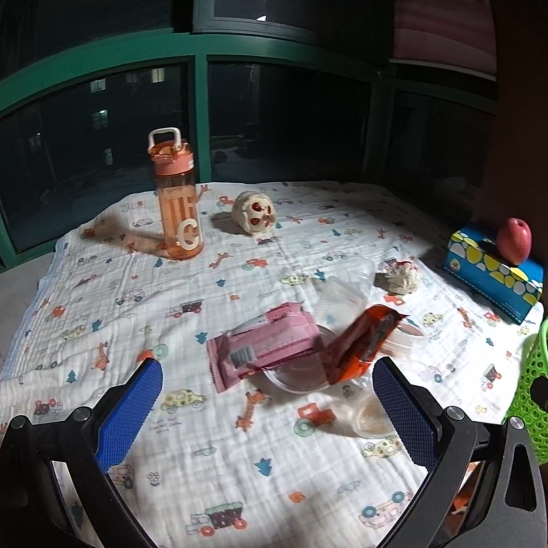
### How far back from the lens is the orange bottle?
34.0 centimeters

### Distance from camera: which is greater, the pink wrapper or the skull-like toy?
the skull-like toy

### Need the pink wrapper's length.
13.4 centimeters

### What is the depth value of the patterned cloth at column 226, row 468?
19.8 centimeters

